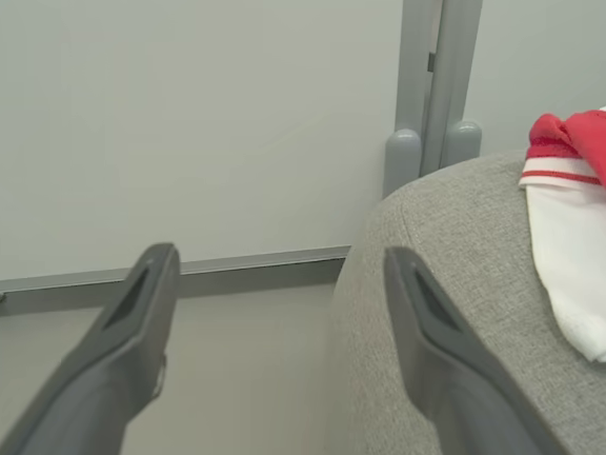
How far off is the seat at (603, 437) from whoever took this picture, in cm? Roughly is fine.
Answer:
17
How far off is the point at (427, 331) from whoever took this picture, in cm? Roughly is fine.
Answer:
9
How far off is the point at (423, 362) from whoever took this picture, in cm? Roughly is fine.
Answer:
9
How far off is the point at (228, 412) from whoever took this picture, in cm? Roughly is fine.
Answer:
56
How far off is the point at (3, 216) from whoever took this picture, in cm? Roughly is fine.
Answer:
57
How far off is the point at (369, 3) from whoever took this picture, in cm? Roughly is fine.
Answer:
49
